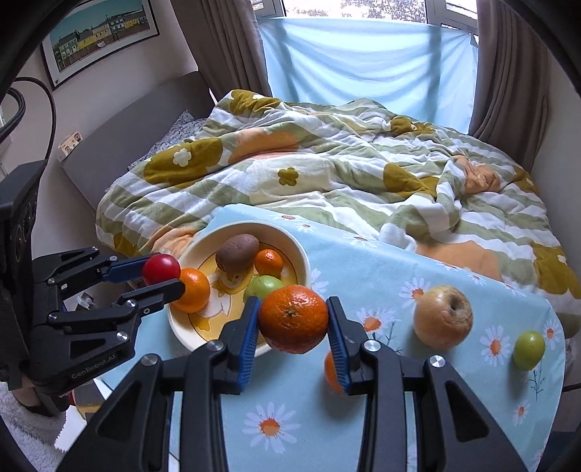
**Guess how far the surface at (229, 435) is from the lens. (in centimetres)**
Its depth is about 18.6 centimetres.

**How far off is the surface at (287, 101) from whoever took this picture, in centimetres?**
Approximately 131.6 centimetres.

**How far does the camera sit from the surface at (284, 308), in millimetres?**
Somewhere near 104 millimetres.

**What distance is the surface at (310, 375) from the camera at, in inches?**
The depth is 8.8 inches.

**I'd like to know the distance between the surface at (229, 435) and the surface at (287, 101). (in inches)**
Roughly 66.4 inches.

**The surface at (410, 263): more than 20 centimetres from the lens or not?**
Yes.

